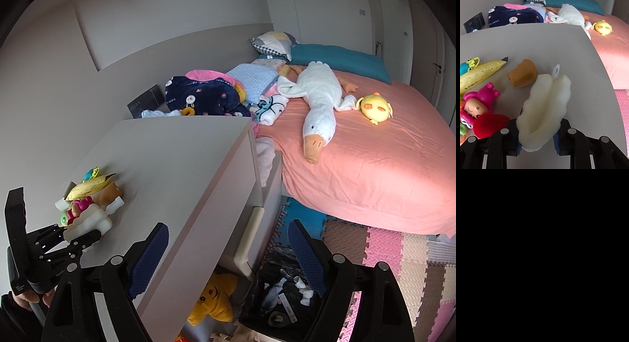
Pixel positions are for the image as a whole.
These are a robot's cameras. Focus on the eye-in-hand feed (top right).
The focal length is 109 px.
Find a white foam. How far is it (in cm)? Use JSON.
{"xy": [544, 108], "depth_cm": 9.1}
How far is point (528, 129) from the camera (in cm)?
7.8
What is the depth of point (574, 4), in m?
1.332
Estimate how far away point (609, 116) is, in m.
0.134
